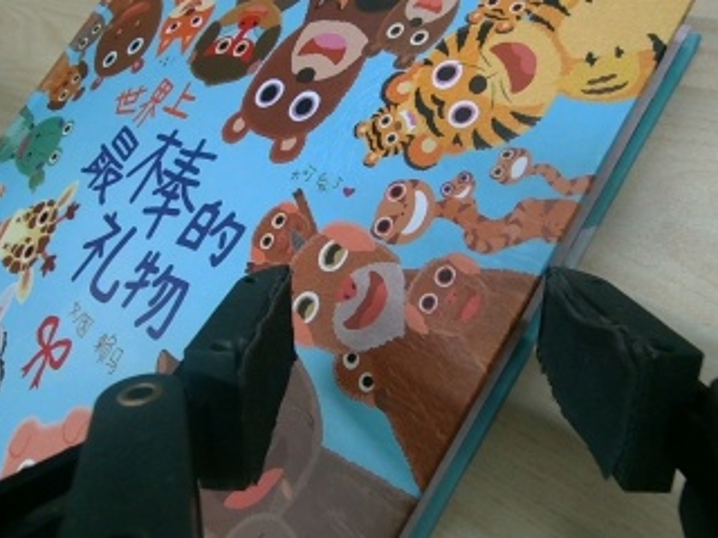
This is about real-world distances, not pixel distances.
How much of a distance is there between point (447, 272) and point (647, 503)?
0.220 feet

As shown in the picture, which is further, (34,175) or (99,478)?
(34,175)

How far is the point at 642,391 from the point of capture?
0.065 m

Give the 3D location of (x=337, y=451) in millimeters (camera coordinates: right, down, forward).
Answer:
(-4, 38, 100)

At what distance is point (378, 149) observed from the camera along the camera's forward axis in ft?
0.456

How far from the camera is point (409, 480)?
0.302 feet

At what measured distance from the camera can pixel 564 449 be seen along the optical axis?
11.4 cm

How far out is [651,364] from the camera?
64 millimetres

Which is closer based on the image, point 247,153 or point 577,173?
point 577,173

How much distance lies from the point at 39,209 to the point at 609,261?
221 millimetres

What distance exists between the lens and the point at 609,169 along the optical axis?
3.93 inches

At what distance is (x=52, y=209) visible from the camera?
8.19 inches

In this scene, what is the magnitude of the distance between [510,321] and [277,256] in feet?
0.242

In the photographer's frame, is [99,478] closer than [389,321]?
Yes

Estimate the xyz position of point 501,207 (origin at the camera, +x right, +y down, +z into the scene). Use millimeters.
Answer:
(31, -13, 106)

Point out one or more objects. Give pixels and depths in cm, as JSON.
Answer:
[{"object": "cover", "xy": [236, 169], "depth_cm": 17.0}]

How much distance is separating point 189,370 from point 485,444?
3.21 inches

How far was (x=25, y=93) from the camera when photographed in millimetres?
273
